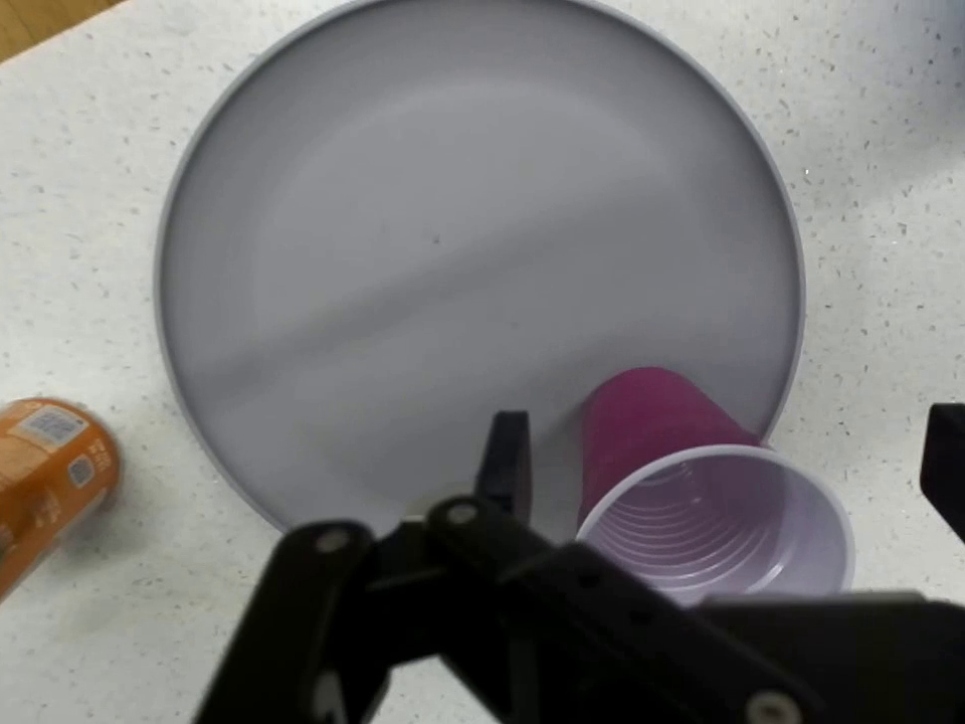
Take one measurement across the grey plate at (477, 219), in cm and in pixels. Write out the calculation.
Actual span ≈ 26.0 cm
Edge pixels: (158, 269), (800, 269)
Apparent span = 800 - 158 = 642 px
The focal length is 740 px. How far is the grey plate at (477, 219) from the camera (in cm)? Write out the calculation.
Distance = focal length × actual span / apparent span = 740 × 26.0 / 642 = 30.0 cm
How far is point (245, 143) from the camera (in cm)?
27.8
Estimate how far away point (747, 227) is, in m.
0.31
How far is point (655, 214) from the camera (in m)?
0.31
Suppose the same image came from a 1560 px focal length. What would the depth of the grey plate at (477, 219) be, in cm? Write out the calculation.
Distance = focal length × actual span / apparent span = 1560 × 26.0 / 642 = 63.2 cm
